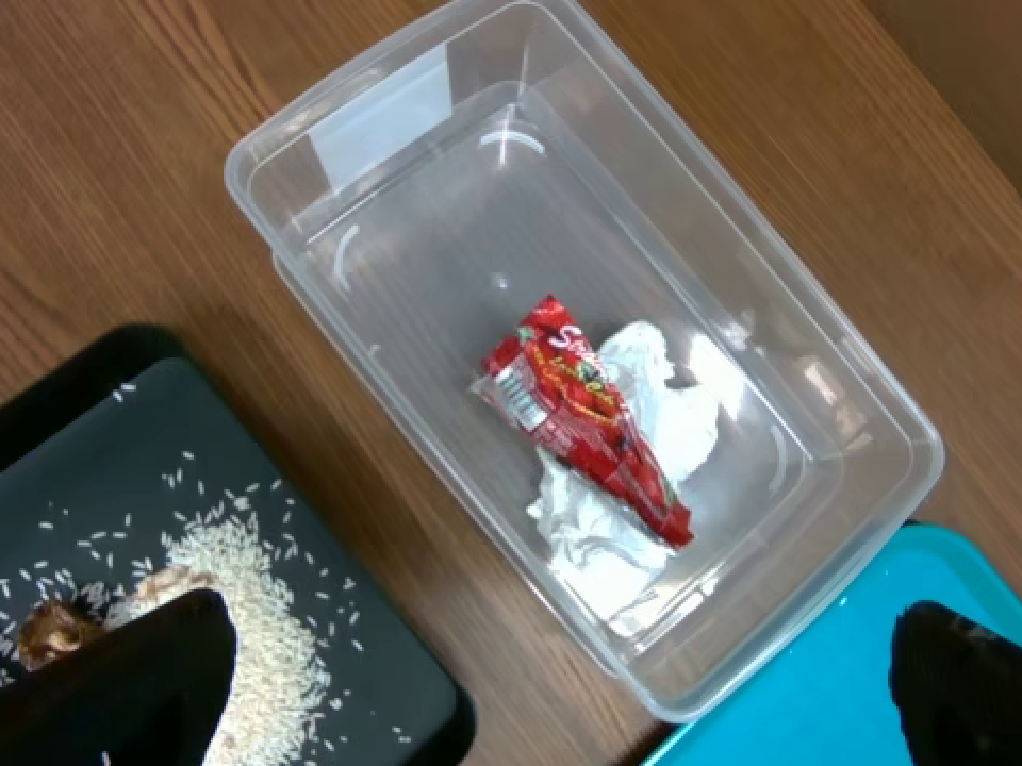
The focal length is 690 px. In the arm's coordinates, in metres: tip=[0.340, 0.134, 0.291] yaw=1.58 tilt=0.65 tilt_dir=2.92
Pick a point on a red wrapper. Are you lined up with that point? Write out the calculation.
Red wrapper: pixel (548, 386)
Spot straight below the gripper: (471, 537)
Gap right in the picture ≈ 0.032 m
Gap up in the picture ≈ 0.075 m
Picture right, in the arm's axes = (cos(yaw), sin(yaw)) = (cos(1.58), sin(1.58)) = (-0.009, 1.000)
Picture up, in the arm's axes = (-sin(yaw), cos(yaw)) = (-1.000, -0.009)
Move = gap right · picture right + gap up · picture up = 0.032 · (-0.009, 1.000) + 0.075 · (-1.000, -0.009) = (-0.075, 0.031) m
New position = tip + move = (0.340, 0.134) + (-0.075, 0.031) = (0.265, 0.165) m
Length of the move = √((-0.075)² + 0.031²) = 0.081 m
Lined up (within 0.02 m)? 0.081 ≥ 0.02, so no
